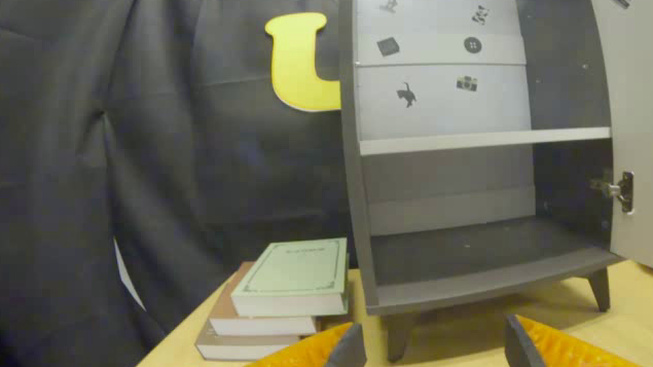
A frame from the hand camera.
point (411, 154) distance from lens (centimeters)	59.8
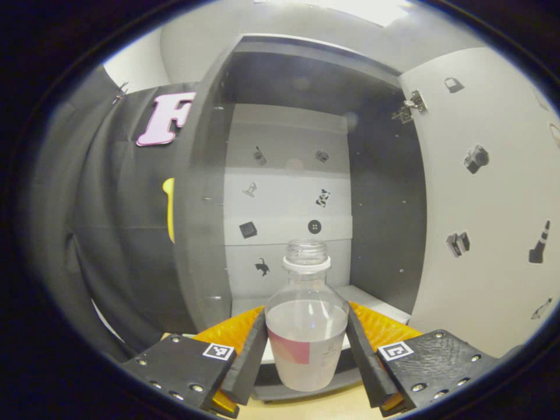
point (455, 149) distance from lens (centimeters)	17.4
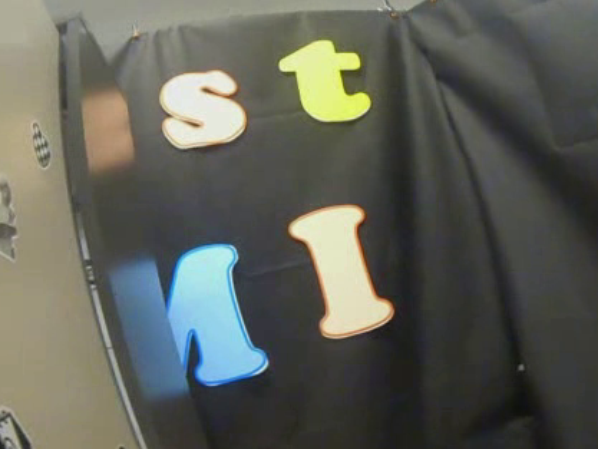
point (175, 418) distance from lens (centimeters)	48.2
